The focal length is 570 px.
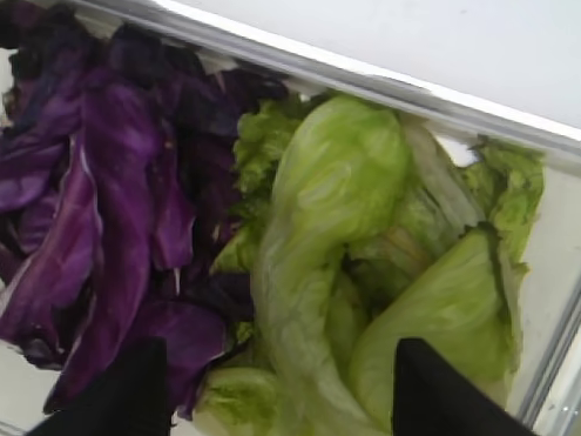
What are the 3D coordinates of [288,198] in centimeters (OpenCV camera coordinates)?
(-0.1, -0.5, 15.7)

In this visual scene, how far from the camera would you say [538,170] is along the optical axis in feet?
0.561

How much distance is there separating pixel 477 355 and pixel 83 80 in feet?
0.453

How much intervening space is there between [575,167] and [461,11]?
0.200 feet

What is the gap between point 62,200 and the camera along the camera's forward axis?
0.181m

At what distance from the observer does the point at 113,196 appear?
17.6 centimetres

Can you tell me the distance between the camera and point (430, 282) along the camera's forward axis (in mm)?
157

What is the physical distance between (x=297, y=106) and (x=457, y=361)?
8.6cm

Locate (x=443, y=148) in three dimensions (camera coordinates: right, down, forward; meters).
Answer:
(0.047, -0.021, 0.179)

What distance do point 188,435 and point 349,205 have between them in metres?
0.127

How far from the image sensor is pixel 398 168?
0.514ft

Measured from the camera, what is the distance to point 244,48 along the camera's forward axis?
0.185m

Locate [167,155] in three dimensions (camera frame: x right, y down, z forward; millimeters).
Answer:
(-39, -19, 179)

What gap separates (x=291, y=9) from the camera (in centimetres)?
18.8

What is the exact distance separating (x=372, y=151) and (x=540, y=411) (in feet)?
0.382

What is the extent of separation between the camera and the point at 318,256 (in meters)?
0.158

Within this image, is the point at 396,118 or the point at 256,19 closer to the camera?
the point at 396,118

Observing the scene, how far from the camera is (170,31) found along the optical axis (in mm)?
181

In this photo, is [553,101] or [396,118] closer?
[396,118]

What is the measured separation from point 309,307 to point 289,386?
2.9 cm
